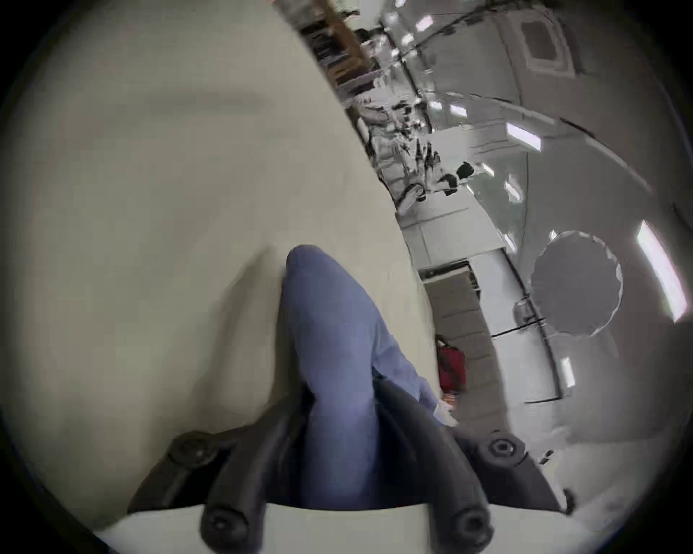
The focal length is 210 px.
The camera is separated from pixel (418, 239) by 3235 millimeters.
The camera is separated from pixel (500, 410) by 698 millimeters.
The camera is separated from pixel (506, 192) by 6133 millimeters.
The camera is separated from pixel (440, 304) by 1273 millimeters.
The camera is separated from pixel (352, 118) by 2679 millimeters.
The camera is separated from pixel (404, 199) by 2482 millimeters.
